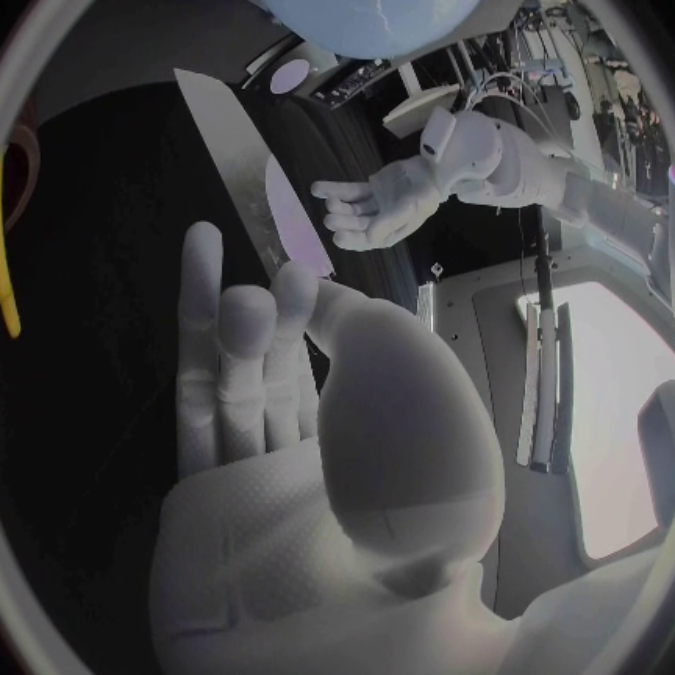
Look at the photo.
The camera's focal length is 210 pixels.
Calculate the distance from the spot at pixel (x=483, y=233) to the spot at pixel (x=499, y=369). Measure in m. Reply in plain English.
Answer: Straight-line distance, the spot at pixel (x=483, y=233) to the spot at pixel (x=499, y=369): 1.58 metres.
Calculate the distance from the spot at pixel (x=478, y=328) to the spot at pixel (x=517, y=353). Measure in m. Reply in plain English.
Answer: Straight-line distance, the spot at pixel (x=478, y=328) to the spot at pixel (x=517, y=353): 0.46 metres.
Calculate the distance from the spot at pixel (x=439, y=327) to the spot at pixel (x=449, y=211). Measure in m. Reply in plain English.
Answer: Straight-line distance, the spot at pixel (x=439, y=327) to the spot at pixel (x=449, y=211): 1.20 metres.
